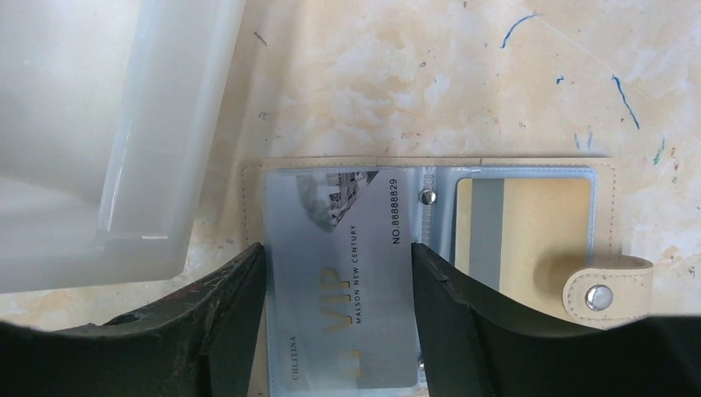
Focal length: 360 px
Operator: How far would I have to move to get from the surface at (650,165) to the surface at (86,277) in a straight line, in meters?
Robot: They're about 0.214 metres apart.
Operator: Check whether the distance from the camera to the surface at (102,253) is below 0.17 metres. Answer yes or no.
Robot: Yes
Operator: In this picture, how far from the camera is the surface at (436,190), in meters?
Robot: 0.147 metres from the camera.
Operator: Depth estimate for the surface at (650,165), please. Answer in meters.
Robot: Roughly 0.148 metres.
Operator: Which one is farther, camera-wise: the surface at (430,359) or the surface at (25,321)?
Robot: Probably the surface at (25,321).
Operator: In terms of distance from the camera, does the surface at (86,277) exceed the surface at (503,43)? Answer yes or no.
Robot: No
Operator: how far between the surface at (102,253) and the surface at (25,321)
Answer in meters.
Robot: Looks like 0.087 metres.
